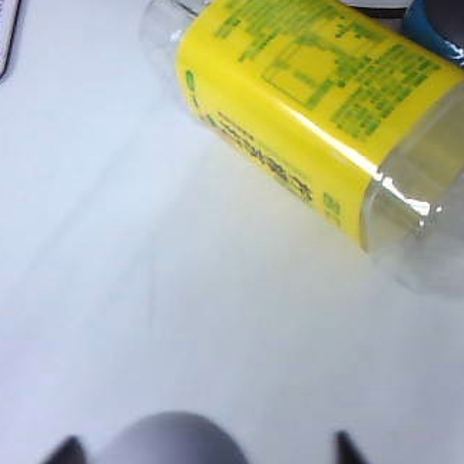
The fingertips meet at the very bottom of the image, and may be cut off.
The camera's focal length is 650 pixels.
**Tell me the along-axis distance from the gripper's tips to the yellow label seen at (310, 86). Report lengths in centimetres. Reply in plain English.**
The axial distance from the jaws to the yellow label seen at (310, 86) is 12 centimetres.

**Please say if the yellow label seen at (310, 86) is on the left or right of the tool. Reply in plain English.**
In the photo, the yellow label seen at (310, 86) is found to the right of the gripper.

